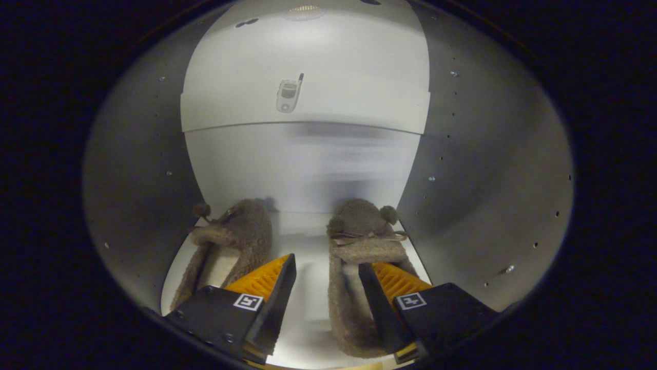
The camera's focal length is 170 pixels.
**Question:** I want to know how far the white shoe cabinet at (308, 169) is from the camera. In millimetres, please.
**Answer:** It's about 221 mm away.

**Question:** I want to know how far the spot at pixel (444, 164) is from the camera. In millimetres, please.
**Answer:** It's about 156 mm away.

**Question:** I want to know how far the spot at pixel (312, 90) is from the camera. In millimetres, please.
**Answer:** It's about 158 mm away.

**Question:** I want to know how far the spot at pixel (226, 163) is from the camera. In millimetres, please.
**Answer:** It's about 200 mm away.

**Question:** I want to know how far the spot at pixel (284, 129) is from the camera. In millimetres, please.
**Answer:** It's about 185 mm away.

**Question:** I want to know how far the spot at pixel (274, 296) is from the camera. In millimetres, please.
**Answer:** It's about 70 mm away.

